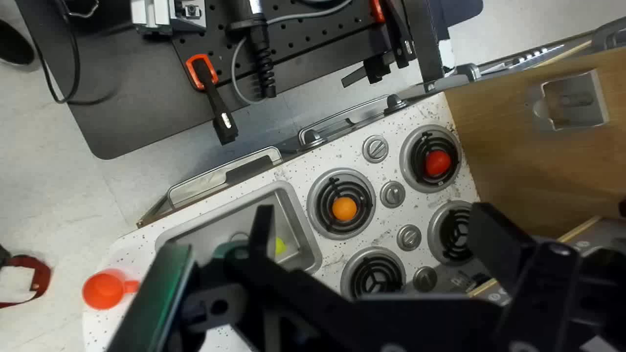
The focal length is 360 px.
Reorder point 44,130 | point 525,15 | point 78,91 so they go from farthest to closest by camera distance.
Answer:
1. point 525,15
2. point 44,130
3. point 78,91

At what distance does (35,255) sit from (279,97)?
2.766ft

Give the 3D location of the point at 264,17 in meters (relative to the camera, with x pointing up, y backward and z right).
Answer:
(0.192, -0.434, -0.057)

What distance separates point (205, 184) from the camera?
0.722 metres

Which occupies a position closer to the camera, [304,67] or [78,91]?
[78,91]

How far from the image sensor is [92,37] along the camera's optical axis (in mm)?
409

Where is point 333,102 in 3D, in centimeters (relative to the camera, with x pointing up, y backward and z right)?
(24.5, -120.0, 7.2)

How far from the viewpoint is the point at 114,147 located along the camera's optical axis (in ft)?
1.408

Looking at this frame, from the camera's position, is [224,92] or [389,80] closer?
[224,92]

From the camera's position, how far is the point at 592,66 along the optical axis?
16.74 inches

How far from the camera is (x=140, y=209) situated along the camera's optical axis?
107.7 cm

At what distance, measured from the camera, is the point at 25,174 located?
0.995m

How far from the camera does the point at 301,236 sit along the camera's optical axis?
66.9 centimetres

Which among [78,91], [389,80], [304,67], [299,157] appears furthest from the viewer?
[389,80]

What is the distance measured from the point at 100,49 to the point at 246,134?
2.383 ft

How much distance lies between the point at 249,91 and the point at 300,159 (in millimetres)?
189

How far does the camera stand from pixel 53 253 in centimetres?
102.9

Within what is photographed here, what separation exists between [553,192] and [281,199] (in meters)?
0.449

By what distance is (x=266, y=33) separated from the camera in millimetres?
446

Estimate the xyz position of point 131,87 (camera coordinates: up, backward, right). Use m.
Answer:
(0.105, -0.425, -0.214)

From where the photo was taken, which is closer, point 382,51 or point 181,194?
point 382,51

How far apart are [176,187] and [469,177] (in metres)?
0.583

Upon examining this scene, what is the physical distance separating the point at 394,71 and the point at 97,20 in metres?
1.008
